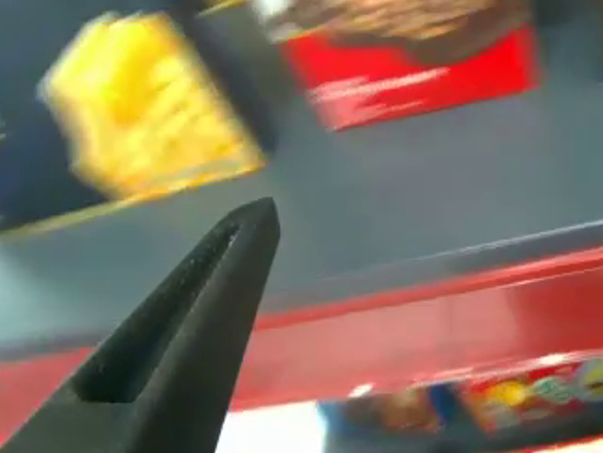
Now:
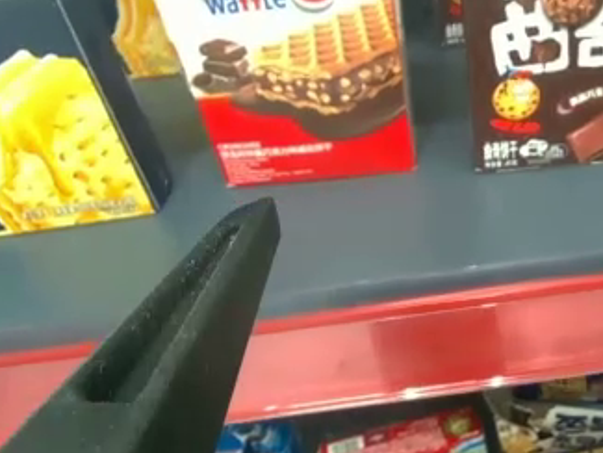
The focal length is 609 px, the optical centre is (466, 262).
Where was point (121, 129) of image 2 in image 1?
[215, 83]
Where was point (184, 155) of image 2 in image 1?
[287, 100]
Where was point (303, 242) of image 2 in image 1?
[413, 193]
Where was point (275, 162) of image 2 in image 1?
[381, 97]
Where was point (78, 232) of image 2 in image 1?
[192, 196]
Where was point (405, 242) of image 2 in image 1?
[526, 186]
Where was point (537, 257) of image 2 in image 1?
out of view
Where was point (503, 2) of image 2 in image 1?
out of view
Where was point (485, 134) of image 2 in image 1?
out of view
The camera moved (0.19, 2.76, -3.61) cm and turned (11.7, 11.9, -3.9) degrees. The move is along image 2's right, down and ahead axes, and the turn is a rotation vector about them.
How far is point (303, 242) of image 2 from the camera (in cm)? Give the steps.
In image 1: (413, 193)
Lens distortion: small
Without the rotation = (413, 193) rotated by (-11.7, -11.9, 3.9) degrees = (282, 310)
Disparity in y = 310 - 242 = 68 px
Pixels from centre = 310 - 262 = 48 px
Depth = (focal length · move down - pixels from centre · move ahead) / disparity = (609 · 2.76 - 48 · (-3.61)) / 68 = (1680.84 - (-173.28)) / 68 = 1854.12 / 68 = 27.3 cm
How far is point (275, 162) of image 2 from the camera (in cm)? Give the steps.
In image 1: (381, 97)
Lens distortion: small
Without the rotation = (381, 97) rotated by (-11.7, -11.9, 3.9) degrees = (259, 211)
Disparity in y = 211 - 162 = 49 px
Pixels from centre = 211 - 262 = -51 px
Depth = (focal length · move down - pixels from centre · move ahead) / disparity = (609 · 2.76 - (-51) · (-3.61)) / 49 = (1680.84 - 184.11) / 49 = 1496.73 / 49 = 30.5 cm
